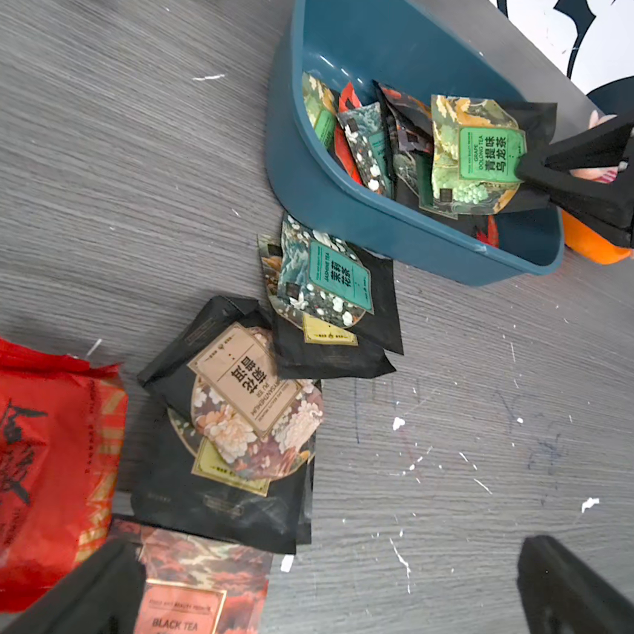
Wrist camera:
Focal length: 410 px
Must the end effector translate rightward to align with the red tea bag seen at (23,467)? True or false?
false
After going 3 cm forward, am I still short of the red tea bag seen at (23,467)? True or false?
true
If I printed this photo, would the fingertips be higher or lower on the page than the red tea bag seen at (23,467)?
lower
